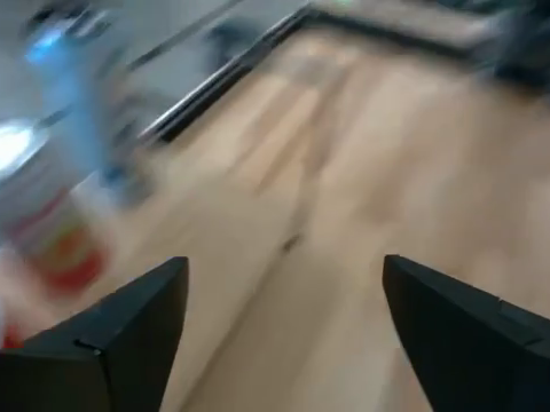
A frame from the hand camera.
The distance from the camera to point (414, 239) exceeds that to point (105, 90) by 15 cm.
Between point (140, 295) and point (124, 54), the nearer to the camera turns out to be point (140, 295).
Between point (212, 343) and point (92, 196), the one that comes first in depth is point (212, 343).
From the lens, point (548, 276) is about 37 cm away.
